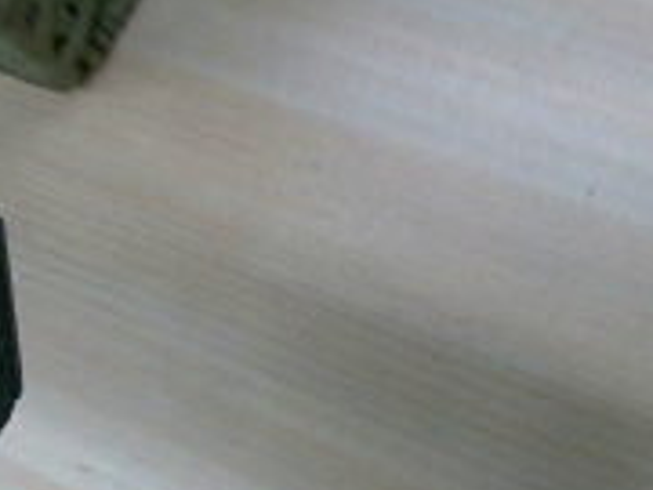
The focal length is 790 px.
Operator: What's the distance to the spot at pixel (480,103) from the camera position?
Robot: 142 millimeters
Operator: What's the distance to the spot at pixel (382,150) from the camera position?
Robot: 143 millimeters
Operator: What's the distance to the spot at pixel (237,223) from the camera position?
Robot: 145 millimeters
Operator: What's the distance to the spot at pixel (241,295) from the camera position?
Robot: 141 millimeters
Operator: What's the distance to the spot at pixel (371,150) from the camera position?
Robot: 143 millimeters
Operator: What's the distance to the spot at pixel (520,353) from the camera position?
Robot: 131 millimeters
